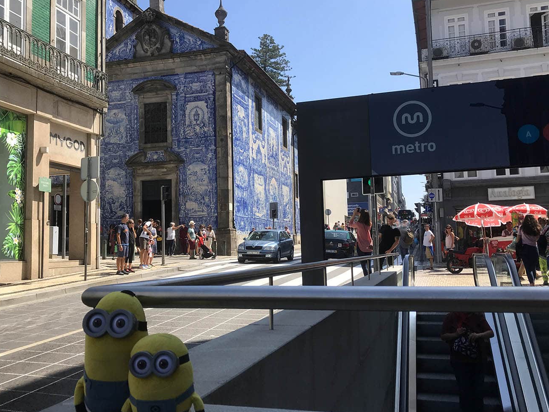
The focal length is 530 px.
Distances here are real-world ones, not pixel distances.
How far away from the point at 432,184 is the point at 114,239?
50.0 feet

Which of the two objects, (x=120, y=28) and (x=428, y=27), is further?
(x=120, y=28)

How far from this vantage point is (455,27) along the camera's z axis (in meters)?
35.7

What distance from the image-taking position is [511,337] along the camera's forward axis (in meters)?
7.15

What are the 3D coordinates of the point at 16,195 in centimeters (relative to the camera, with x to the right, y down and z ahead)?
(-714, -29, 1459)

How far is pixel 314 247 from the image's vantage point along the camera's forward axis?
898cm

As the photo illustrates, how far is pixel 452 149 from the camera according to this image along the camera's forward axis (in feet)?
25.7

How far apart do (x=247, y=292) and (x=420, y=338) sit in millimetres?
8233

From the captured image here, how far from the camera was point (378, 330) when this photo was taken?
342 inches

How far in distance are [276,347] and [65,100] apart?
48.3 ft

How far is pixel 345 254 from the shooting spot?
989 inches

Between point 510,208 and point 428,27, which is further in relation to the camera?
point 428,27

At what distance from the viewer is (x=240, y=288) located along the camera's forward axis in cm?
207

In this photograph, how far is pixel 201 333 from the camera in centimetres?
695

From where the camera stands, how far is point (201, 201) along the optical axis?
94.5 ft

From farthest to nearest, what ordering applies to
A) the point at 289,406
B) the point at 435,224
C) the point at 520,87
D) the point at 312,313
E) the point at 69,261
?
the point at 435,224 > the point at 69,261 > the point at 520,87 > the point at 312,313 > the point at 289,406

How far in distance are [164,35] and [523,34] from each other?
883 inches

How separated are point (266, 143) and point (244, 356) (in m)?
33.9

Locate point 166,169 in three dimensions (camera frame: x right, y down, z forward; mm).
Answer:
(-6018, -2020, 29469)

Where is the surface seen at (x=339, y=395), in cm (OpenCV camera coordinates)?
(70, 206, 585)

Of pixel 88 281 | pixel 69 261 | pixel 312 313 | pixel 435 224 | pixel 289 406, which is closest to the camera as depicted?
pixel 289 406

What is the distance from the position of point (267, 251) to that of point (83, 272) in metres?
8.49

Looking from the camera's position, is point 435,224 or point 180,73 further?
point 180,73
